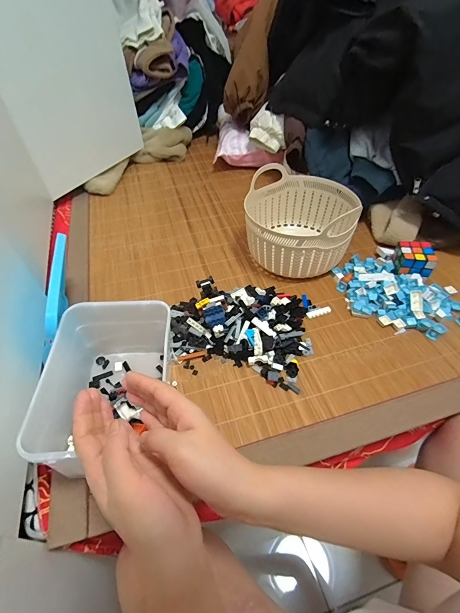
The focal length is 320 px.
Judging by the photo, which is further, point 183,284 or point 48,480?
point 183,284

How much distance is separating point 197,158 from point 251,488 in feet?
3.334

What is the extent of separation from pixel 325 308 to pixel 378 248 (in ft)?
0.726

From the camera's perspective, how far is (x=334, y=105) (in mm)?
720

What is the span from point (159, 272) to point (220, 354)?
0.253 m

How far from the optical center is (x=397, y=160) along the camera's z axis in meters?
0.660

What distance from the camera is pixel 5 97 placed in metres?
0.649

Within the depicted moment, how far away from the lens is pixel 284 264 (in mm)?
616

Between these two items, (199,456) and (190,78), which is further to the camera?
(190,78)

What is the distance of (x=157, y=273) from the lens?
2.227 ft

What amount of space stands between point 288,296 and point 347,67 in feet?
1.487

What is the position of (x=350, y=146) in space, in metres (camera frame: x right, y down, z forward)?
(0.276, -0.367, 0.721)

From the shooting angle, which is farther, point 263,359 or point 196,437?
point 263,359

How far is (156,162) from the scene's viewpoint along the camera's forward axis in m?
1.022

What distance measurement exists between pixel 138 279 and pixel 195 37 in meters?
0.856

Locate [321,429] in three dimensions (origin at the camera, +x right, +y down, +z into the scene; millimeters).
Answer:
(131, 176, 450)

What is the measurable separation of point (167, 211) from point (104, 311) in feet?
1.477

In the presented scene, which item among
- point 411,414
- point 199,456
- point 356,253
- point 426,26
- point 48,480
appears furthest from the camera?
point 356,253

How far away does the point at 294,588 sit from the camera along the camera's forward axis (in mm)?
683

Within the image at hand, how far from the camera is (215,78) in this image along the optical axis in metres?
1.050

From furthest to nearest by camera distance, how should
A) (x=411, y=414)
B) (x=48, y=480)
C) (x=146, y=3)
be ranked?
(x=146, y=3) → (x=411, y=414) → (x=48, y=480)

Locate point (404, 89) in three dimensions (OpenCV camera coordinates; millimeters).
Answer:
(321, -401, 582)

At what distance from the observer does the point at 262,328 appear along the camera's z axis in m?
0.546
